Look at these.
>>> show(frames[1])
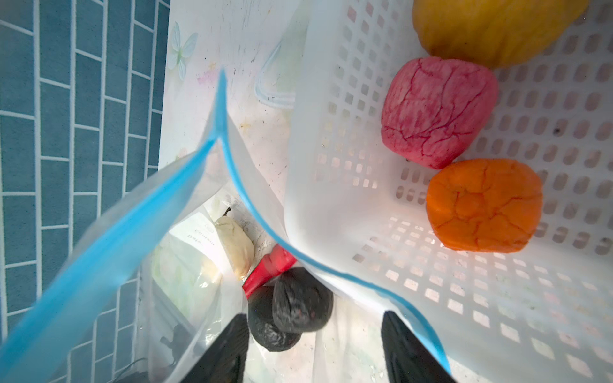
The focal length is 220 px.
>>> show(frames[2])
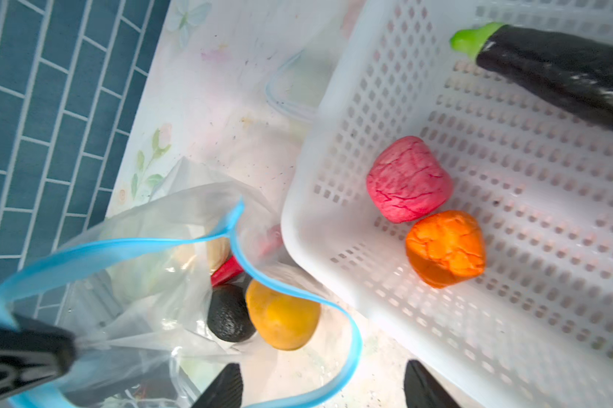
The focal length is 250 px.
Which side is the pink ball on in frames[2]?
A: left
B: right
B
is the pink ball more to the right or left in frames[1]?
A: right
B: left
A
